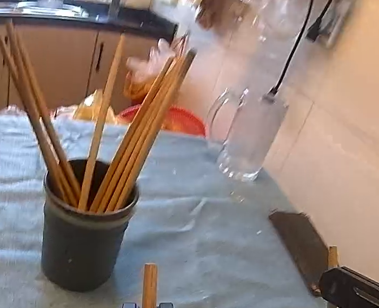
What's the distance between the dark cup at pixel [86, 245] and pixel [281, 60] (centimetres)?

71.3

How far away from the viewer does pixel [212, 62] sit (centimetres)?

113.5

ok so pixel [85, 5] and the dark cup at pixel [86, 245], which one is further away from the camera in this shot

pixel [85, 5]

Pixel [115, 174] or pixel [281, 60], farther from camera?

pixel [281, 60]

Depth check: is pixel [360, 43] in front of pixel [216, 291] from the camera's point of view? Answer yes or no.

No.

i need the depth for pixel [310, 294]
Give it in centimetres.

38.5

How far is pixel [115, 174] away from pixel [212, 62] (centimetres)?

92.2

